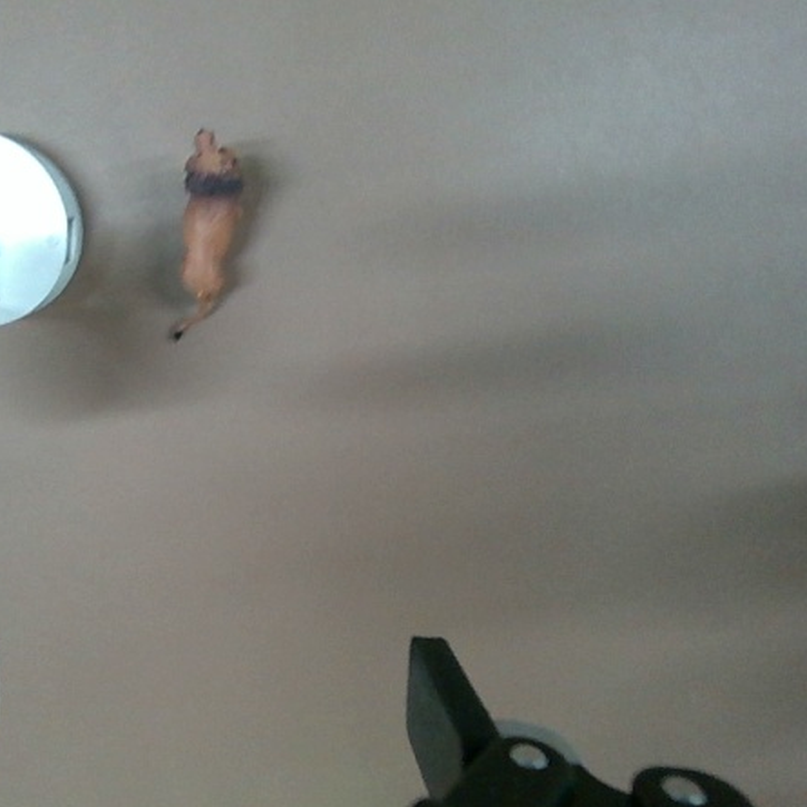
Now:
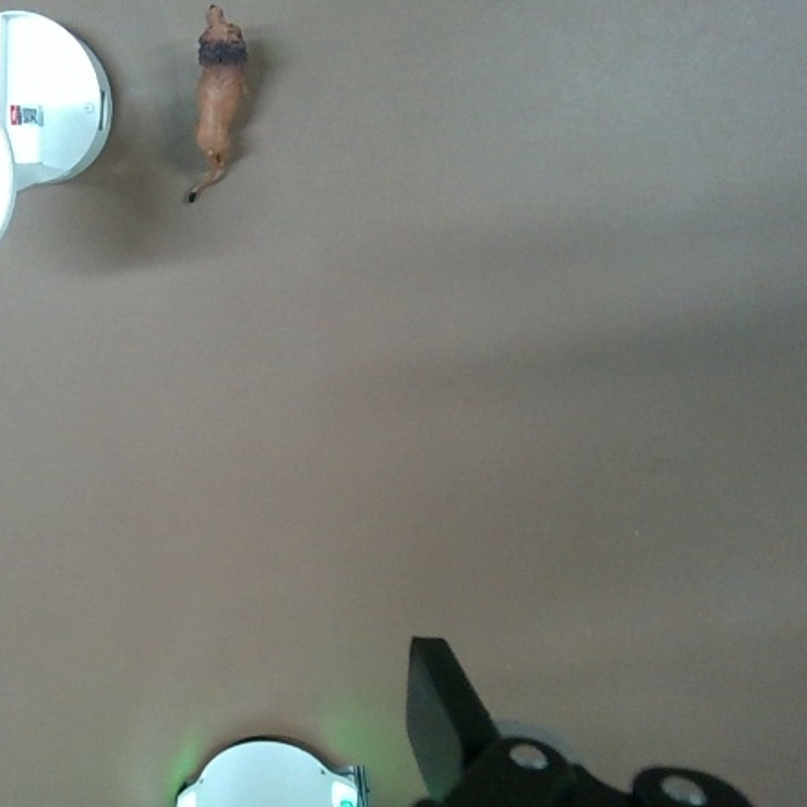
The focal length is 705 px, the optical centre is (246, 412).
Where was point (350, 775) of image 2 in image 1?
out of view
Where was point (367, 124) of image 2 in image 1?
[382, 250]
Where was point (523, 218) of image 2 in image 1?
[563, 354]
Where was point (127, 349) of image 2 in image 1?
[104, 502]
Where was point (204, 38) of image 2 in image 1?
[191, 167]
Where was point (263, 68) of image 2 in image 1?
[261, 187]
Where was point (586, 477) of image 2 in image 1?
[634, 636]
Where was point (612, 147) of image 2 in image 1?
[665, 275]
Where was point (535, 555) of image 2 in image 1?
[576, 721]
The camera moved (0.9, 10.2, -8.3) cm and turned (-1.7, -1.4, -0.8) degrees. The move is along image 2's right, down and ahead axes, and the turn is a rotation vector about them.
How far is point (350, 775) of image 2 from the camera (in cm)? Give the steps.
In image 1: out of view, so can't triangulate
Depth ≈ 72.4 cm
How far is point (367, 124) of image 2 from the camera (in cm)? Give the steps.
In image 1: (382, 250)
Lens distortion: small
Without the rotation = (382, 250) rotated by (1.7, 1.4, 0.8) degrees = (403, 229)
Shift in y = 229 - 124 = 105 px
Pixels from centre = 229 - 412 = -183 px
Depth = (focal length · move down - pixels from centre · move ahead) / shift = (705 · 10.2 - (-183) · (-8.3)) / 105 = (7191 - 1518.9) / 105 = 5672.1 / 105 = 54.0 cm
